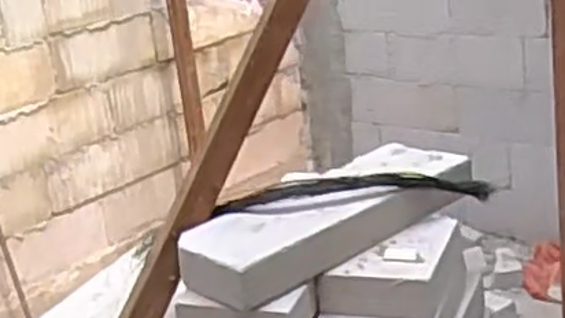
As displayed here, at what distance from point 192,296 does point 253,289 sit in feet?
0.44

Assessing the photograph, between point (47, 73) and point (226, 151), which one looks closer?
point (226, 151)

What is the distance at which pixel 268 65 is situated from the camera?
1525 mm

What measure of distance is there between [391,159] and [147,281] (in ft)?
1.80

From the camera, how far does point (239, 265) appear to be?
53.14 inches

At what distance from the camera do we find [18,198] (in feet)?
9.35

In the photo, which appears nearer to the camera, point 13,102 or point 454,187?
point 454,187

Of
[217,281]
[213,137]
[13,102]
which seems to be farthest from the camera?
[13,102]

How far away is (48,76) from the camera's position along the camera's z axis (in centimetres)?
285.7

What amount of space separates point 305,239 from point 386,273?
0.16 meters

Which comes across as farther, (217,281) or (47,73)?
(47,73)

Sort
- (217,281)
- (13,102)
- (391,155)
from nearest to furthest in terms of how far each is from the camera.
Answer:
(217,281), (391,155), (13,102)

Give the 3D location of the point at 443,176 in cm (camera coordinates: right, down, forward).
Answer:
(30.4, 3.2, 166.0)

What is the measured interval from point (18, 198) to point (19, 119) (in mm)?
258

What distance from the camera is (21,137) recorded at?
2819mm

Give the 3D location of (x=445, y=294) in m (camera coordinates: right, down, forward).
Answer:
(0.274, 0.228, 1.493)

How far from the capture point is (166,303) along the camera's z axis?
1514mm

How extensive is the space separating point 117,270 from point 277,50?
1.905ft

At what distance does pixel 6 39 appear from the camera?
8.911 feet

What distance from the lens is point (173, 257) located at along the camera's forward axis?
1.51 m

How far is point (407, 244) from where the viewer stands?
1.51 meters

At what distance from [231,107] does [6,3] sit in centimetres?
145.7

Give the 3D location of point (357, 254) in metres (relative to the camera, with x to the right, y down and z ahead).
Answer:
(0.126, 0.161, 1.490)
